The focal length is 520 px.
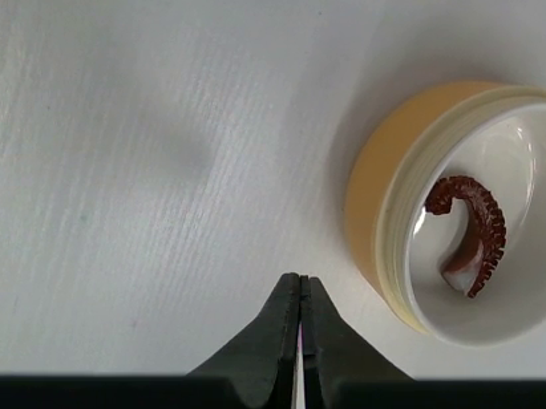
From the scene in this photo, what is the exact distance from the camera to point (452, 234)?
0.247m

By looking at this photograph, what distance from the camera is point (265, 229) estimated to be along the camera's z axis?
233 millimetres

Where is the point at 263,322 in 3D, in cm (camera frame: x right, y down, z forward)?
(-0.2, 2.4, 10.5)

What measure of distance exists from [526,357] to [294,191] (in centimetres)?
20.3

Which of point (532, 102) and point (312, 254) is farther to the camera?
point (312, 254)

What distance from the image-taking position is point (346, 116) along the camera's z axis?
0.742 feet

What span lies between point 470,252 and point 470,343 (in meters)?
0.044

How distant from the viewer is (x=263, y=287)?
9.54 inches

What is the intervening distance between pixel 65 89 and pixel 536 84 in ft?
0.702

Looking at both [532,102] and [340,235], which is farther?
[340,235]

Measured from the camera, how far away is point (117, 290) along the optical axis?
8.74 inches

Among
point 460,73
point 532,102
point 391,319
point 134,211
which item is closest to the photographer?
point 532,102

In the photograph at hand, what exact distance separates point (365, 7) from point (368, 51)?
0.057 ft

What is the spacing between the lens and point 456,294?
24.3 cm

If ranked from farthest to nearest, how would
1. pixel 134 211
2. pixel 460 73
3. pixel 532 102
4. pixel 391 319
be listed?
pixel 391 319, pixel 460 73, pixel 134 211, pixel 532 102

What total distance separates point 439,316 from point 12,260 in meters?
0.176

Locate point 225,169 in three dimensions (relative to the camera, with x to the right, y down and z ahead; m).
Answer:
(-0.019, -0.014, 0.218)

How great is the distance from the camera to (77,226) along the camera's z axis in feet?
0.685

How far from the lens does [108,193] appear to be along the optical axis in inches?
8.18

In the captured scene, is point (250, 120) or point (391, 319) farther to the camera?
point (391, 319)

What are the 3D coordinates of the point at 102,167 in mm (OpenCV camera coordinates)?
(-65, -14, 204)

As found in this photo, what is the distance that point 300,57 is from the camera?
212 millimetres

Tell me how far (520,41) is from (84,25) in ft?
0.626
